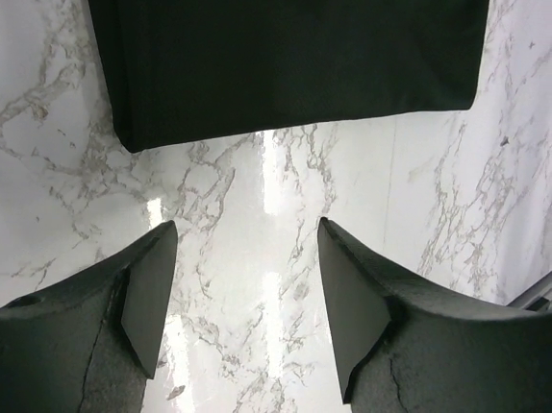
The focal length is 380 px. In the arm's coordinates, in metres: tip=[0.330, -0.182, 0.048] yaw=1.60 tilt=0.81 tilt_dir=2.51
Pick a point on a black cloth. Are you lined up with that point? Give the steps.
Black cloth: pixel (221, 43)
Spot straight below the gripper: (201, 204)
Offset right in the picture ≈ 0.003 m
Offset up in the picture ≈ 0.072 m
Picture right, in the arm's axes = (cos(yaw), sin(yaw)) = (cos(1.60), sin(1.60)) = (-0.029, 1.000)
Picture up, in the arm's axes = (-sin(yaw), cos(yaw)) = (-1.000, -0.029)
Move = offset right × picture right + offset up × picture up = 0.003 × (-0.029, 1.000) + 0.072 × (-1.000, -0.029) = (-0.072, 0.001) m
Goal = tip + move = (0.330, -0.182) + (-0.072, 0.001) = (0.258, -0.181) m
Distance to move = √((-0.072)² + 0.001²) = 0.072 m
Lined up (within 0.02 m)? 0.072 ≥ 0.02, so no
